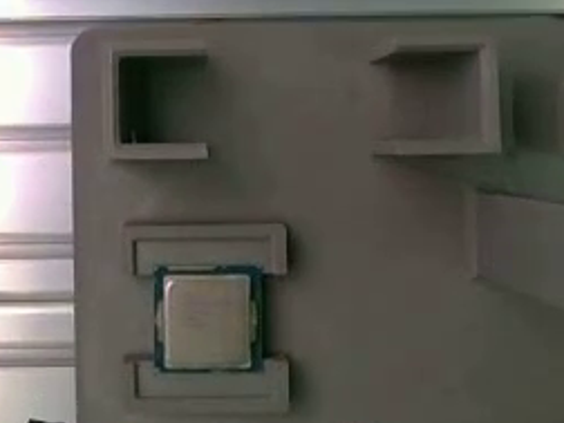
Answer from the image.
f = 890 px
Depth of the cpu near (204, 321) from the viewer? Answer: 307 mm
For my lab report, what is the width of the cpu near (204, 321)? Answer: 37 mm
